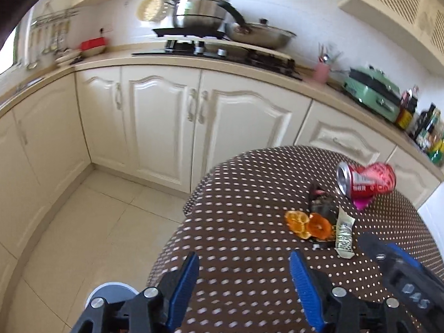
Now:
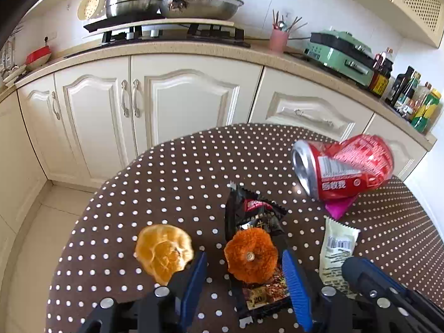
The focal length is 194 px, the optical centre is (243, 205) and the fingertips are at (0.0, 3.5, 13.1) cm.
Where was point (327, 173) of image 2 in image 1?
[356, 181]
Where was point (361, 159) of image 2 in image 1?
[375, 176]
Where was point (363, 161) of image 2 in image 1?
[377, 177]
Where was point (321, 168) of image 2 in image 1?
[353, 178]
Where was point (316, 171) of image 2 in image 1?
[351, 179]
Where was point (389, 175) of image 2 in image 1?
[391, 187]
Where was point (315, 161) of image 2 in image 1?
[350, 174]
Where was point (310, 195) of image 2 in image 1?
[345, 195]
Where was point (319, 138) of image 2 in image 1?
[351, 162]
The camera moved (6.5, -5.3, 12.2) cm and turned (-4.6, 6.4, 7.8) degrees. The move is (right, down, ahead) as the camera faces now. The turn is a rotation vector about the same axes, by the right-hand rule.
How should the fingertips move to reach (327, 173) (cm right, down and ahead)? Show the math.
Match in image 1: (356, 181)
Lens distortion: too large to triangulate
Depth by eye ≈ 14.7 cm
Right of the camera ≈ 6.9 cm
Down from the camera ≈ -2.6 cm
From the fingertips = (right, down, depth) - fingertips = (6.9, -2.6, 14.7) - (0.0, 3.5, 13.1) = (6.9, -6.1, 1.6) cm
Between the fingers? no
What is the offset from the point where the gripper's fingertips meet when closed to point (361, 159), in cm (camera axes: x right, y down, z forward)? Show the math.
Match in image 1: (375, 176)
Lens distortion: too large to triangulate
Depth by eye ≈ 16.0 cm
Right of the camera ≈ 11.5 cm
Down from the camera ≈ -4.5 cm
From the fingertips = (right, down, depth) - fingertips = (11.5, -4.5, 16.0) - (0.0, 3.5, 13.1) = (11.5, -8.0, 2.9) cm
Between the fingers? no
